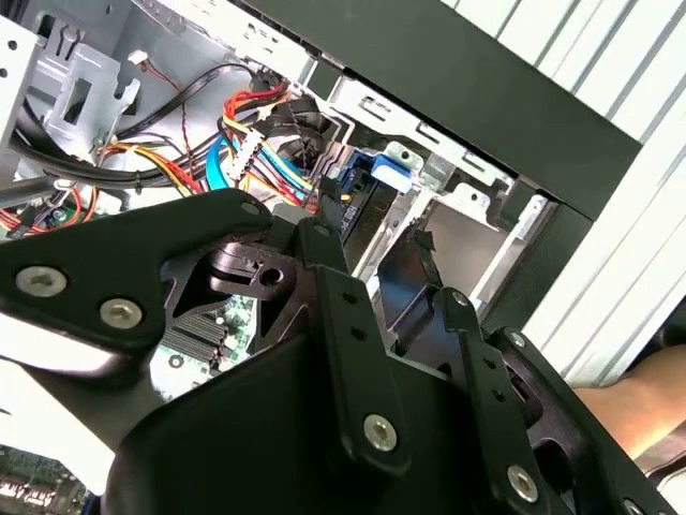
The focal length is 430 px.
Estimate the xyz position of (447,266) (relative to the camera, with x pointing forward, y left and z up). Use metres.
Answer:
(0.260, -0.065, -0.007)

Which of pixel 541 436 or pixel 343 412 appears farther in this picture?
pixel 541 436

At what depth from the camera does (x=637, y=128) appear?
0.35 m

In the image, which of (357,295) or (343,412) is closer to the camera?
(343,412)

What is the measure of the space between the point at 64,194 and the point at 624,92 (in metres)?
0.43

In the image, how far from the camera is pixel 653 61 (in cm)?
33.8

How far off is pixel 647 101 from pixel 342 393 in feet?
1.33

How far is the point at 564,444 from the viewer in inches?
3.74

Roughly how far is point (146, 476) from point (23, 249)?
0.04m

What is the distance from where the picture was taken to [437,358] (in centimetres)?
10.6

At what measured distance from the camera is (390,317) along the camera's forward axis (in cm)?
13.9

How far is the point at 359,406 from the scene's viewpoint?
6.7cm

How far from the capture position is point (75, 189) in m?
0.29

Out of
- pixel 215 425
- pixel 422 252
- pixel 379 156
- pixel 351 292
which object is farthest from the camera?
pixel 379 156

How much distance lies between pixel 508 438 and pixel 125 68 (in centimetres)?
32.4

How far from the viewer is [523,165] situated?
6.62 inches

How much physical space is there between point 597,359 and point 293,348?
17.04 inches

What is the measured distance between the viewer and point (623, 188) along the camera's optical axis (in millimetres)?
366

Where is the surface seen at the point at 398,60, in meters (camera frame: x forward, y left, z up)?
(0.152, -0.021, 0.070)

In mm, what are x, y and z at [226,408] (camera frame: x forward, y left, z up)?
(64, 17, -23)

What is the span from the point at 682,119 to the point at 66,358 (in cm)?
45.7

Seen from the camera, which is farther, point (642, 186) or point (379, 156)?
point (642, 186)

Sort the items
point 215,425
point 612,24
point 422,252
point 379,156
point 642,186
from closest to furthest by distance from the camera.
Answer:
point 215,425 < point 422,252 < point 379,156 < point 612,24 < point 642,186
